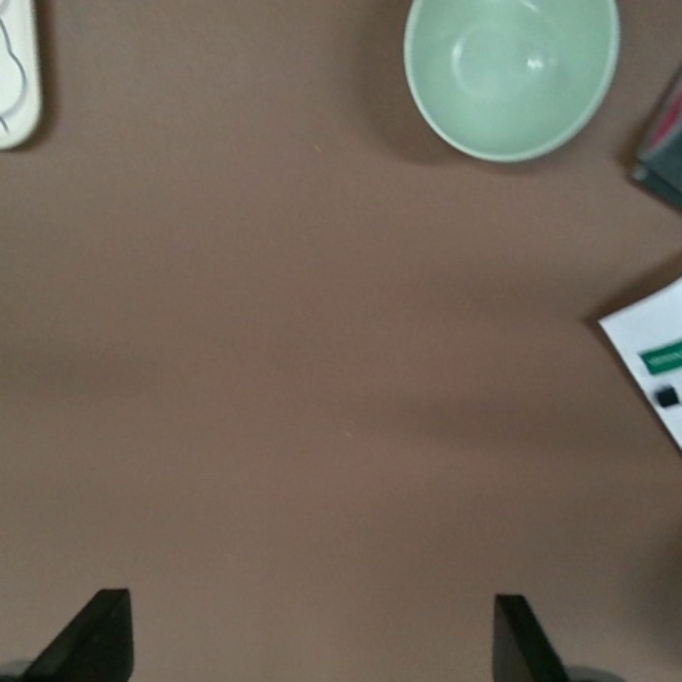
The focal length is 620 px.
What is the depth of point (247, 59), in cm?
39.3
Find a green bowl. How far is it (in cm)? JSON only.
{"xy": [507, 75], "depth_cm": 38.8}
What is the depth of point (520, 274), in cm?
44.4
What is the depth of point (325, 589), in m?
0.541
